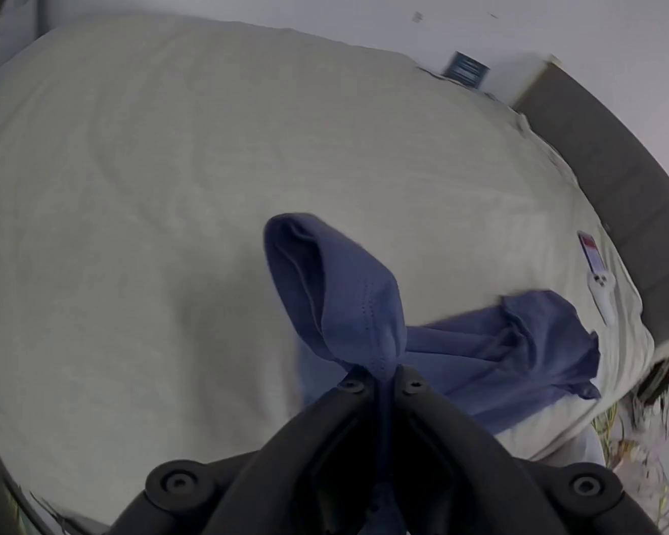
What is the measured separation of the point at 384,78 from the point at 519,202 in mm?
498

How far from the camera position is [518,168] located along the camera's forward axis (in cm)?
60.6

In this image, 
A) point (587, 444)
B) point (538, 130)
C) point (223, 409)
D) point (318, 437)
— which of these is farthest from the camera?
point (538, 130)

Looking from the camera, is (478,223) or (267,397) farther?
(478,223)

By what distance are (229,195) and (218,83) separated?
298mm

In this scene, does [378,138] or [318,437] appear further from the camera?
[378,138]

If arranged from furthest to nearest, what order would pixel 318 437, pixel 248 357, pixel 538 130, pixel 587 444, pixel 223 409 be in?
1. pixel 538 130
2. pixel 587 444
3. pixel 248 357
4. pixel 223 409
5. pixel 318 437

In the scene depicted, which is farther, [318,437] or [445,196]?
[445,196]

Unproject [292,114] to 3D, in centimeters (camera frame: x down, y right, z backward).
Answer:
(-26.7, -8.4, -45.8)

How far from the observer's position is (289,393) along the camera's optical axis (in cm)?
25.6

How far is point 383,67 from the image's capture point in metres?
0.726

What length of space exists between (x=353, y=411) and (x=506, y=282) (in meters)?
0.420

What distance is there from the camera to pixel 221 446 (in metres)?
0.213

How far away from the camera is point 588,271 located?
497 millimetres

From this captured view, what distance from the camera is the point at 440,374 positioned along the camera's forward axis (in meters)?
0.283

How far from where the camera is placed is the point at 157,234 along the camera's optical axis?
28.9cm

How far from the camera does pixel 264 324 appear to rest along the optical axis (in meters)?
0.282

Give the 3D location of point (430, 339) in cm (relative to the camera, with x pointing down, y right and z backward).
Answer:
(8.4, 10.8, -31.1)

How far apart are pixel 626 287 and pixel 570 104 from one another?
69.2 centimetres

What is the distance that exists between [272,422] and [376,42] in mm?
1158

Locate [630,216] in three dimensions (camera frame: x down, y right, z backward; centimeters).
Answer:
(-12.6, 81.6, -48.9)

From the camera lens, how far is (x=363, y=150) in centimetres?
45.7

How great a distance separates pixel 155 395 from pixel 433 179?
0.509 m
